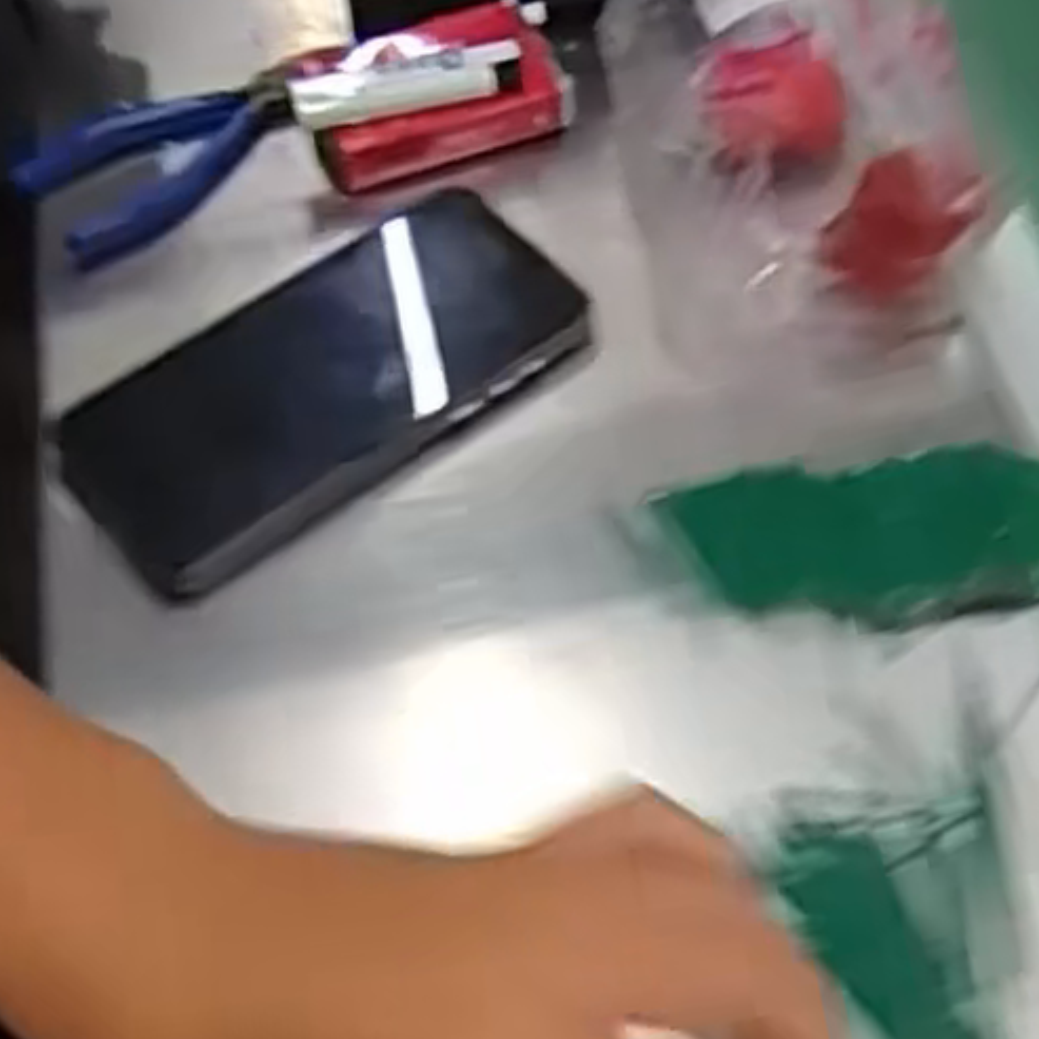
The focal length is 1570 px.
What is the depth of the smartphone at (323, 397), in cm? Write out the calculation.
Edge pixels: (96, 528), (537, 245)
Real span parallel to the image plane ≈ 16.7 cm
Span in pixels = √((537 − 96)² + (528 − 245)²) = 524 px
Distance from the camera = focal length × real span ÷ span in pixels = 1570 × 16.7 ÷ 524 = 50.0 cm
